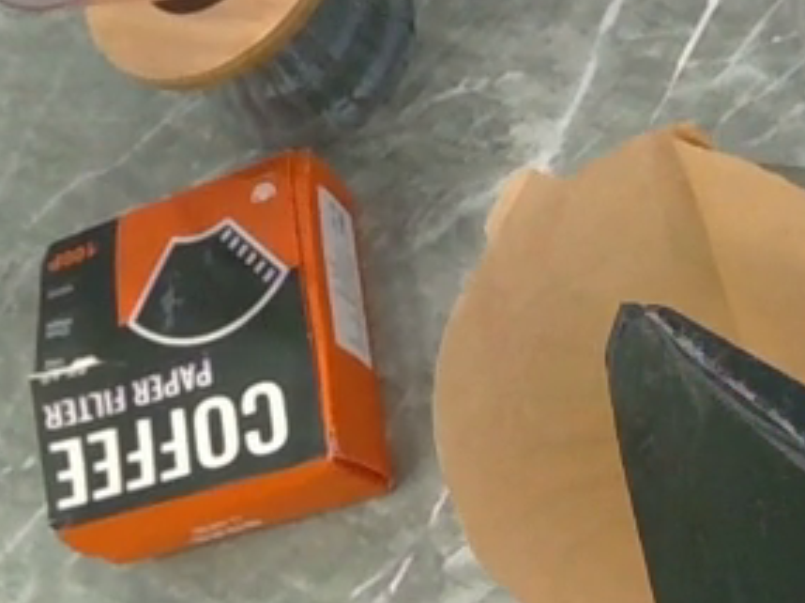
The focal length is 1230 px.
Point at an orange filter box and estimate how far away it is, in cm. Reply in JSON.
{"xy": [206, 393], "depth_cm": 48.5}
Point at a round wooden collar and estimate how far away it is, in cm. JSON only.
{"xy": [181, 52], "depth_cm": 49.0}
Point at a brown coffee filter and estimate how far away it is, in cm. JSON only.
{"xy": [676, 229], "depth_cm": 26.6}
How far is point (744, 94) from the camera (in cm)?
48.7
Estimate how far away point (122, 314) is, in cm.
51.7
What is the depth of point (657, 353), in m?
0.130
